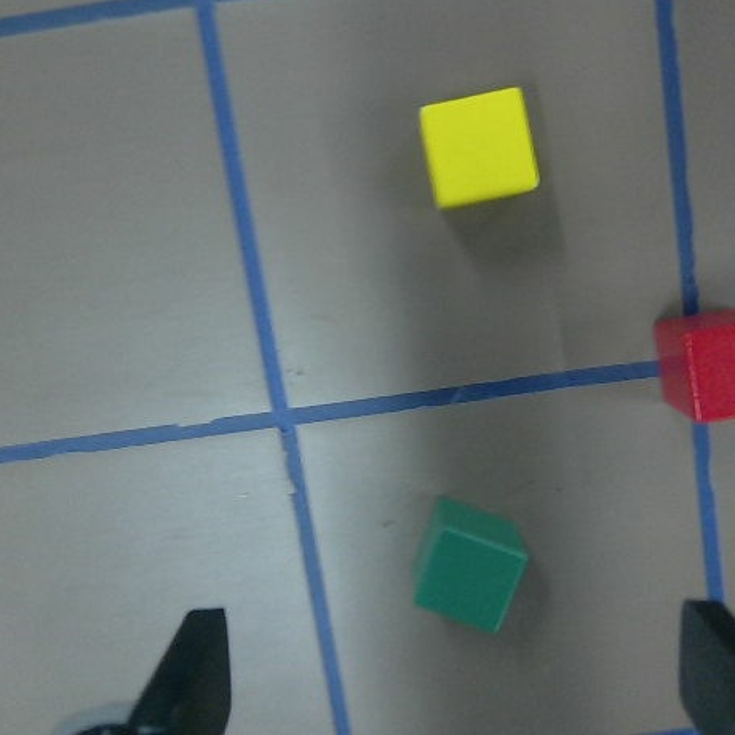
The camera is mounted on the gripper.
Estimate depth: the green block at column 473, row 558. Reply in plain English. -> Relative to the camera, the green block at column 473, row 558 sits at a depth of 394 mm.
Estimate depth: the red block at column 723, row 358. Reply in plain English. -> Relative to the camera, the red block at column 723, row 358 sits at a depth of 377 mm.
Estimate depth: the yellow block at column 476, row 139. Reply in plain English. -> Relative to the camera, the yellow block at column 476, row 139 sits at a depth of 362 mm.
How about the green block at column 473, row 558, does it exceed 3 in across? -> no
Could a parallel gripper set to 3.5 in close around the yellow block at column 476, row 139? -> yes
